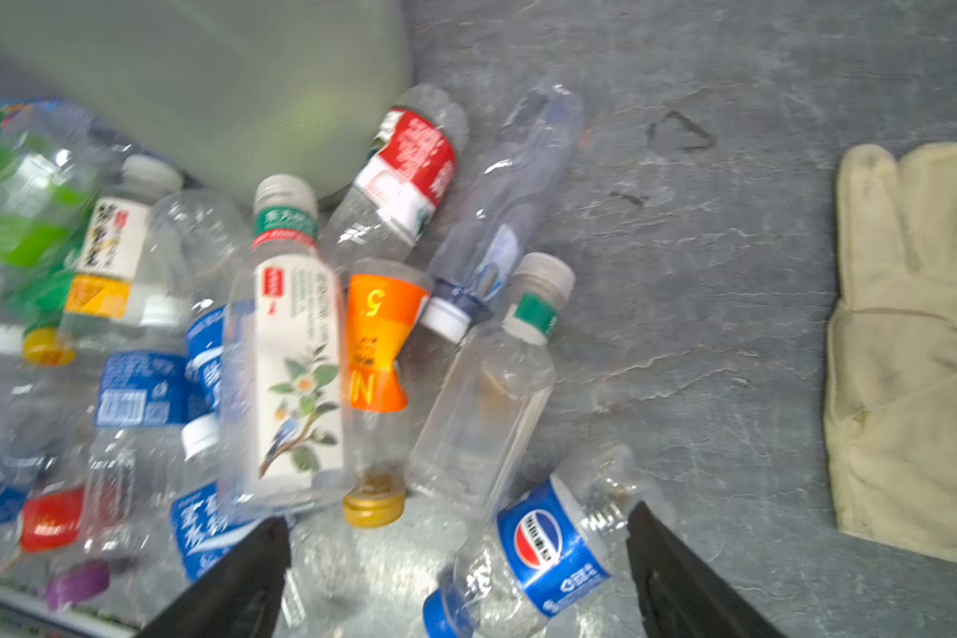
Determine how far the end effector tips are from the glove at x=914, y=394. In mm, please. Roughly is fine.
307 mm
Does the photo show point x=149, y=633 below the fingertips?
yes
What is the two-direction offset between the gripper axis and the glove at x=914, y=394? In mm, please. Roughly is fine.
right 276 mm, down 55 mm
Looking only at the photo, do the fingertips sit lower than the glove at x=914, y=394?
yes
